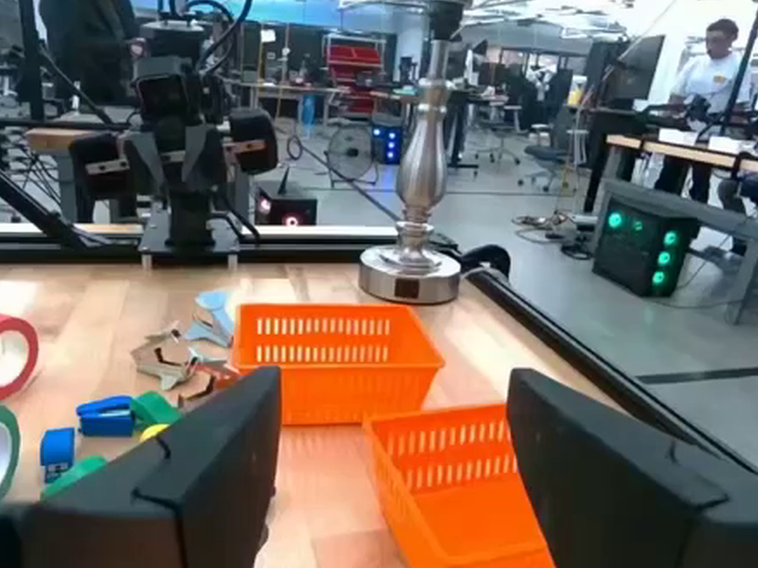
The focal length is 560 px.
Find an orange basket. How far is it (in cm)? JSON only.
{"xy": [357, 345], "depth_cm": 50.1}
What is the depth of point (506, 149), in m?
4.830
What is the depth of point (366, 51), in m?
3.864
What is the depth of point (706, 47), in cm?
330.7
